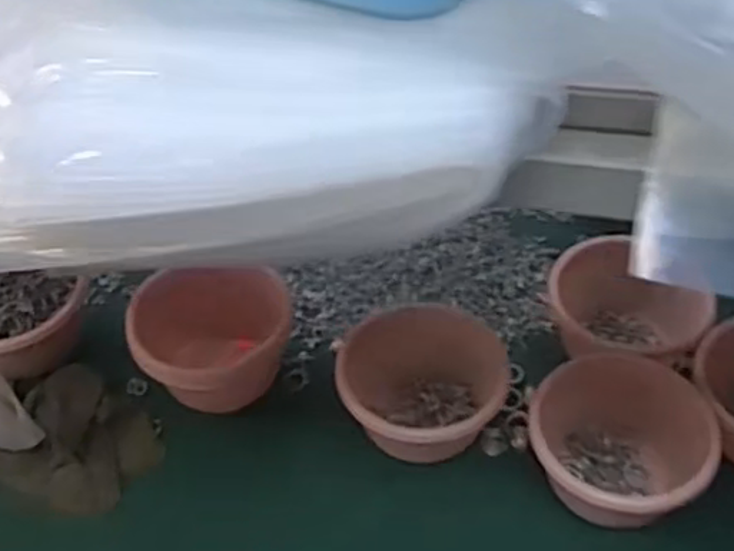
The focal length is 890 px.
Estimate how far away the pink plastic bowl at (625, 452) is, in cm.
76.5
